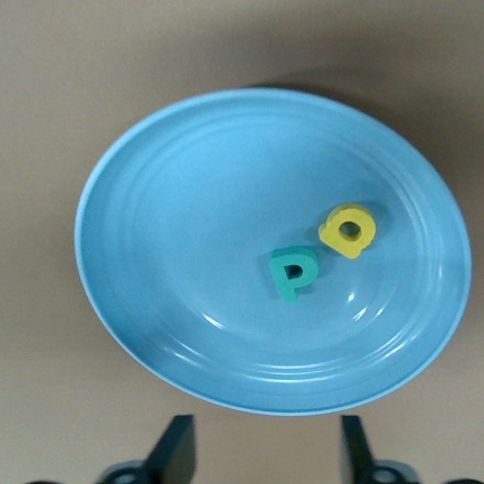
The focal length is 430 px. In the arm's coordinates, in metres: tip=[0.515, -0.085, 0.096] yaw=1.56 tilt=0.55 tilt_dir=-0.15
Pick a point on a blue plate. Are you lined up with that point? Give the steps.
Blue plate: at (227, 178)
Spot straight below the gripper: (286, 291)
Gap right in the picture ≈ -0.028 m
Gap up in the picture ≈ 0.062 m
Picture right, in the arm's axes = (cos(yaw), sin(yaw)) = (cos(1.56), sin(1.56)) = (0.011, 1.000)
Picture up, in the arm's axes = (-sin(yaw), cos(yaw)) = (-1.000, 0.011)
Move = gap right * picture right + gap up * picture up = -0.028 * (0.011, 1.000) + 0.062 * (-1.000, 0.011) = (-0.062, -0.027) m
Goal = tip + move = (0.515, -0.085) + (-0.062, -0.027) = (0.453, -0.112) m
Distance to move = sqrt((-0.062)^2 + (-0.027)^2) = 0.068 m
Lined up (within 0.02 m)? 0.068 >= 0.02, so no
